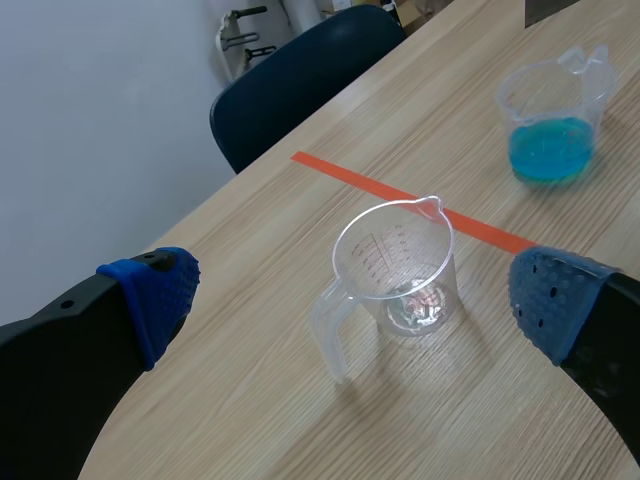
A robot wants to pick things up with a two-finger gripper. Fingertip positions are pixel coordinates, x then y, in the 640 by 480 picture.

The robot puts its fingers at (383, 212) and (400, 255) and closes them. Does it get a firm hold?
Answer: Yes

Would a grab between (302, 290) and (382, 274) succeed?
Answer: Yes

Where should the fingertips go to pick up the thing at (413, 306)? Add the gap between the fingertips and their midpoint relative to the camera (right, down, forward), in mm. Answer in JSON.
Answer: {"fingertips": [[388, 292], [402, 337]], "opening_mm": 42, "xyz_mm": [54, 50, 296]}

